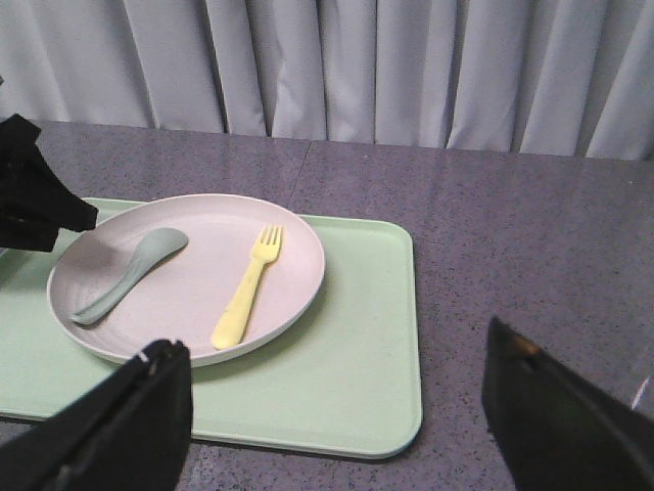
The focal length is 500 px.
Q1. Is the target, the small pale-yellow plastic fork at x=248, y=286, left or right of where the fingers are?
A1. left

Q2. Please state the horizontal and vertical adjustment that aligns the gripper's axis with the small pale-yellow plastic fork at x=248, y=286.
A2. left 7.0 cm, then down 12.5 cm

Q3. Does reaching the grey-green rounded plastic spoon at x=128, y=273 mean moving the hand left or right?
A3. left

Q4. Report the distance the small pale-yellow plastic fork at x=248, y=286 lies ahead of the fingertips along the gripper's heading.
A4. 29.3 cm

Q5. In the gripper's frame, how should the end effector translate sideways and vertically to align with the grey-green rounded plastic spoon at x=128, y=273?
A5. left 17.8 cm, then down 11.9 cm

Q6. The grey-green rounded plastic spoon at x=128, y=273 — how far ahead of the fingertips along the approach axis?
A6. 30.7 cm

